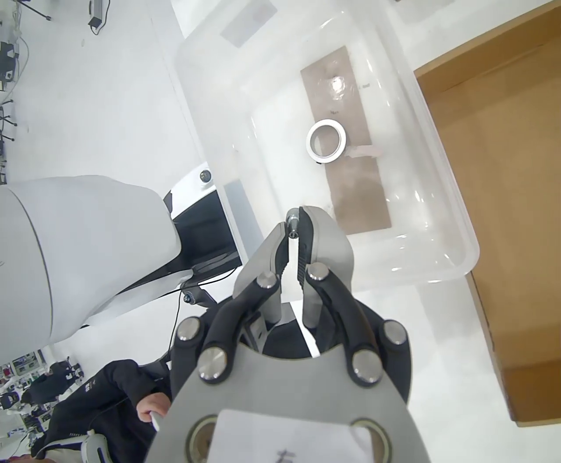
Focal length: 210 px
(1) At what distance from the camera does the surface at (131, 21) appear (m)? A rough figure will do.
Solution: 1.36 metres from the camera.
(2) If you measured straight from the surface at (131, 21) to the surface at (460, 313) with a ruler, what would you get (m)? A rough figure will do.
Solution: Around 2.38 metres, point to point.
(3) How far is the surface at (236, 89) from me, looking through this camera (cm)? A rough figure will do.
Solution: 29 centimetres from the camera.
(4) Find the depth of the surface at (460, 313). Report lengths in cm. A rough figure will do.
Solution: Estimated at 23 centimetres.
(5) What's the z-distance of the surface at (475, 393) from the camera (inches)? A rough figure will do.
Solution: Its depth is about 9 inches.
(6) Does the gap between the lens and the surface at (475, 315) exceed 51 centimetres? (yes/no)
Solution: No
